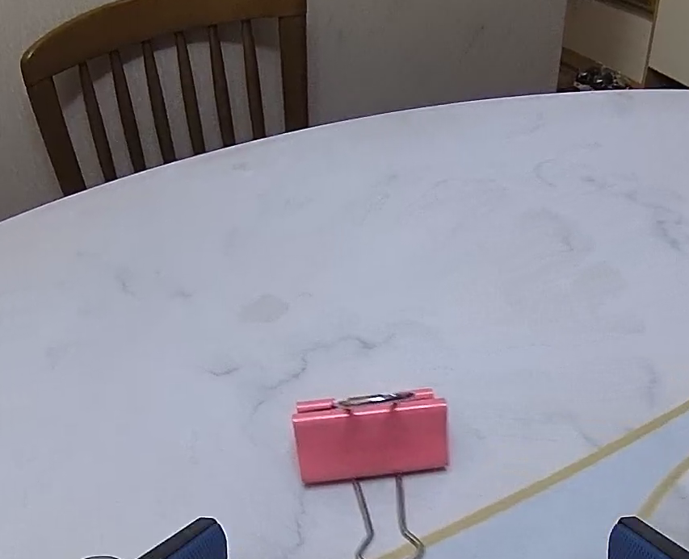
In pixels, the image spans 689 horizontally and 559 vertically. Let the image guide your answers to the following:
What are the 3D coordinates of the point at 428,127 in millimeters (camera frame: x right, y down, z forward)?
(56, -107, 410)

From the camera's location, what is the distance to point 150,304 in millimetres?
278

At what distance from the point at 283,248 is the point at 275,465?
13.0 cm

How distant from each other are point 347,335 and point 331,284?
3.5 cm

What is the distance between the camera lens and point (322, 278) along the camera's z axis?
11.19 inches

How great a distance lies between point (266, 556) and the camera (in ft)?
0.576

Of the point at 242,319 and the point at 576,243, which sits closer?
the point at 242,319

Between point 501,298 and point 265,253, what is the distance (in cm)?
11.8

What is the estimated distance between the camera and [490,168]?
1.189 ft

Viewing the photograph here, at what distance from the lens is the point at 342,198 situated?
1.116 feet

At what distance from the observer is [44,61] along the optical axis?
76.9 centimetres

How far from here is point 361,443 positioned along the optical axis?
0.188 metres

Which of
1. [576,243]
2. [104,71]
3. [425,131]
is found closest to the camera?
[576,243]

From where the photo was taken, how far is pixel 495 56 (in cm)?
114.7

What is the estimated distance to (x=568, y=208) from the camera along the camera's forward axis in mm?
325

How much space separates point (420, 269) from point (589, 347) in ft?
0.286

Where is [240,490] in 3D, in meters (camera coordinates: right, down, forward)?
(-0.037, 0.071, 0.196)

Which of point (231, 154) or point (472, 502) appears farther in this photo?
point (231, 154)

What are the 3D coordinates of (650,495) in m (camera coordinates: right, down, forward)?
(0.106, 0.073, 0.180)

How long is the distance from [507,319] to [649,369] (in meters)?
0.065

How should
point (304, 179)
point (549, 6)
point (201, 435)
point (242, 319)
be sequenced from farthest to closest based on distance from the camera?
point (549, 6) → point (304, 179) → point (242, 319) → point (201, 435)

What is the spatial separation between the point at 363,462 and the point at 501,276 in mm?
128
